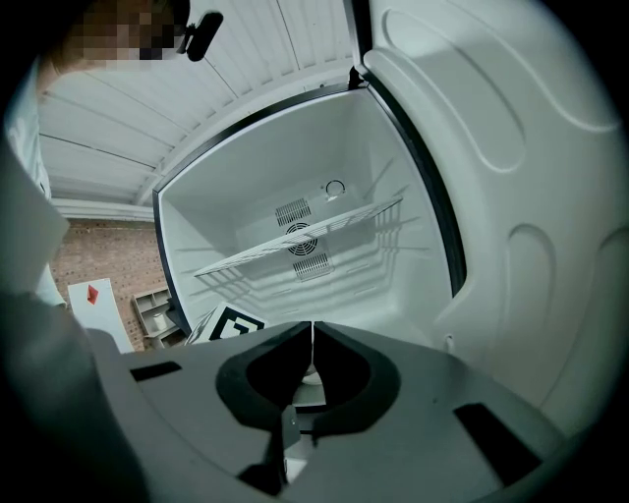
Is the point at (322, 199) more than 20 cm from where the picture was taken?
Yes
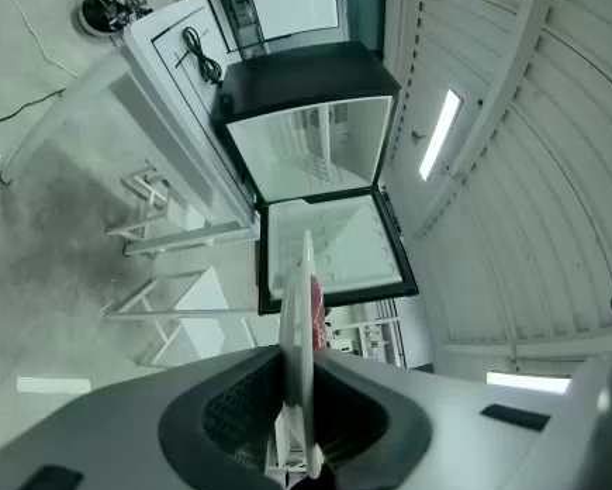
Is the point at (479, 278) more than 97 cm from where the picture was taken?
Yes
